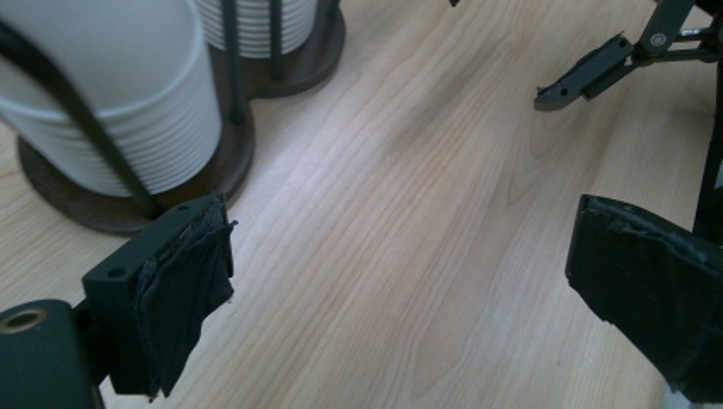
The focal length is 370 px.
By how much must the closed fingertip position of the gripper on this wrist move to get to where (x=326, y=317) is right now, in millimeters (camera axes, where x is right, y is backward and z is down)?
(-27, -70, 49)

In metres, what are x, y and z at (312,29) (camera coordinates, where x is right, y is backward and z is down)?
(-0.031, -0.236, -0.112)

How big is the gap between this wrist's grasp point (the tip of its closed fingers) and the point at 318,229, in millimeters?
92

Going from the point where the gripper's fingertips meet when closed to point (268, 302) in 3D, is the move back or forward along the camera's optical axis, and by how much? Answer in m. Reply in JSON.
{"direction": "forward", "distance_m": 0.066}

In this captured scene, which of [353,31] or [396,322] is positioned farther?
[353,31]

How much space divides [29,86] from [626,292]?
161 millimetres

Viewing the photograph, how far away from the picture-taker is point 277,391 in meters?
0.17

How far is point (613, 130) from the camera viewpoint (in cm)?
28.4

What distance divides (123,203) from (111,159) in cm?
6.4

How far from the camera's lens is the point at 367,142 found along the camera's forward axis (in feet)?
0.75

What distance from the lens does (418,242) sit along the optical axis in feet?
0.69

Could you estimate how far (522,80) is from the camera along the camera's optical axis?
0.920ft

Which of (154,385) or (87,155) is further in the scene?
(87,155)

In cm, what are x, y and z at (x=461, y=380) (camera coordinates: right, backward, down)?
(5.1, -18.7, 9.0)

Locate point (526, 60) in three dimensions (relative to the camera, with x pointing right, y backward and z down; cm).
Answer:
(12.9, -29.0, -11.4)

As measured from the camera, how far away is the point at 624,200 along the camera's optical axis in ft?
0.85

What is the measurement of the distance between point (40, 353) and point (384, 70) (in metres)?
0.24

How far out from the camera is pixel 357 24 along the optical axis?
0.26 m

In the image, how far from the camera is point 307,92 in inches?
9.08

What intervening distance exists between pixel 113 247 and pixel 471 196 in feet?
0.64

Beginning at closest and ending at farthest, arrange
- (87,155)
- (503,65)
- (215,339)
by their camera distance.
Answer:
(87,155)
(215,339)
(503,65)

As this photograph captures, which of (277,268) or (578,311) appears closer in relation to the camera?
(277,268)

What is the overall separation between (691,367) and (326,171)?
0.577ft

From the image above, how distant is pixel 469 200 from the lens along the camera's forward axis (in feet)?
0.75

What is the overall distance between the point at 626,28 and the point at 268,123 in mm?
346

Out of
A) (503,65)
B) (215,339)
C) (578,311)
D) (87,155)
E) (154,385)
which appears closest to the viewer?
(154,385)

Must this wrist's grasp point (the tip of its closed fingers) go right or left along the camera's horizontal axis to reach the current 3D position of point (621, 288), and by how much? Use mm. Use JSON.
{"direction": "right", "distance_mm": 42}
